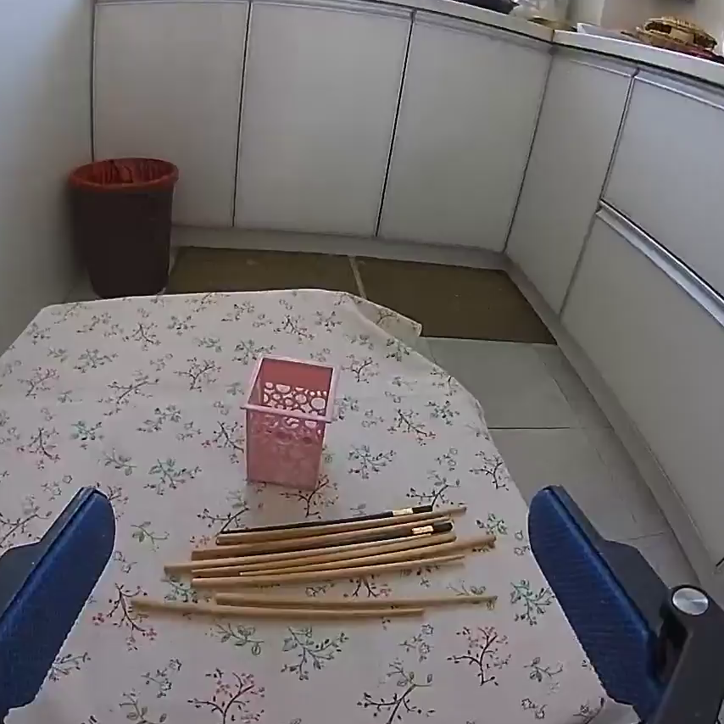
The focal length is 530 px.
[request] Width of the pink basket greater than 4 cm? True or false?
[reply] true
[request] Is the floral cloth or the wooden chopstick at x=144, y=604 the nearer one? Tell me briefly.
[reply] The floral cloth, I think.
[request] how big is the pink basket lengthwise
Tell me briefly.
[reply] Around 12.0 cm, longest side.
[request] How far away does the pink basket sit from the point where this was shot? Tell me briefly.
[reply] About 46.1 cm from the camera.
